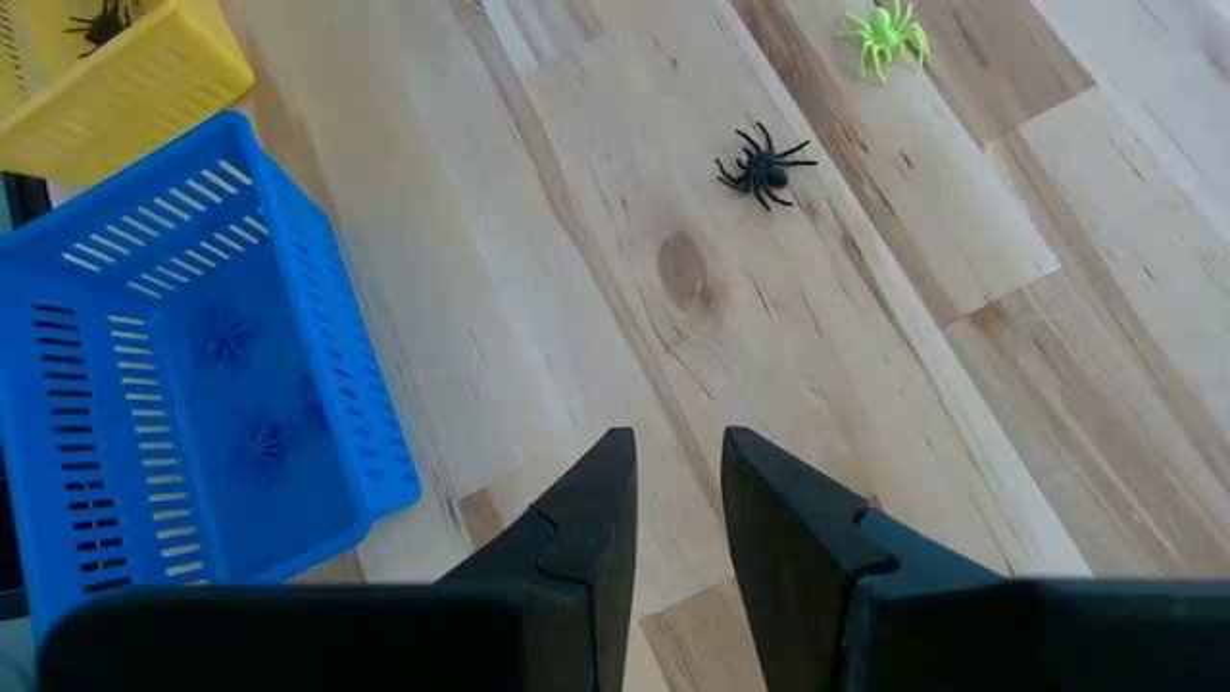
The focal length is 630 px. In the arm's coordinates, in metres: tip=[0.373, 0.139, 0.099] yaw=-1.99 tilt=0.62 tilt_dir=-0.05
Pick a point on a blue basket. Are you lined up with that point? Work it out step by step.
Blue basket: pixel (193, 366)
Going straight down, the gripper lands at: (736, 468)
Offset right in the picture ≈ -0.221 m
Offset up in the picture ≈ 0.041 m
Picture right, in the arm's axes = (cos(yaw), sin(yaw)) = (cos(-1.99), sin(-1.99)) = (-0.407, -0.913)
Picture up, in the arm's axes = (-sin(yaw), cos(yaw)) = (0.913, -0.407)
Move = offset right × picture right + offset up × picture up = -0.221 × (-0.407, -0.913) + 0.041 × (0.913, -0.407) = (0.127, 0.185) m
New position = tip + move = (0.373, 0.139) + (0.127, 0.185) = (0.500, 0.324) m
Length of the move = √(0.127² + 0.185²) = 0.224 m
Lined up (within 0.02 m)? 0.224 ≥ 0.02, so no
